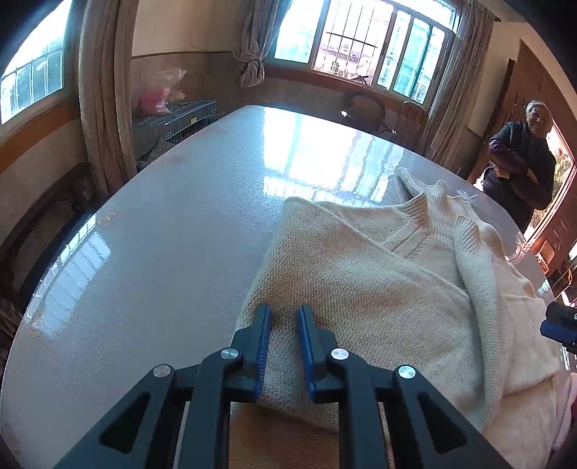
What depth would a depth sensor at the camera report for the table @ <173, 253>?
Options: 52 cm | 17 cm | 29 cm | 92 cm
17 cm
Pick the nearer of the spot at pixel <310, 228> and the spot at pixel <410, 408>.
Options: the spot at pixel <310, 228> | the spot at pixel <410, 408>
the spot at pixel <410, 408>
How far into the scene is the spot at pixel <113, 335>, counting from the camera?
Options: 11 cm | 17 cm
11 cm
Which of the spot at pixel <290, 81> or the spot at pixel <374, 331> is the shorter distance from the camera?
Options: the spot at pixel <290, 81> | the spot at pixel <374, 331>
the spot at pixel <374, 331>
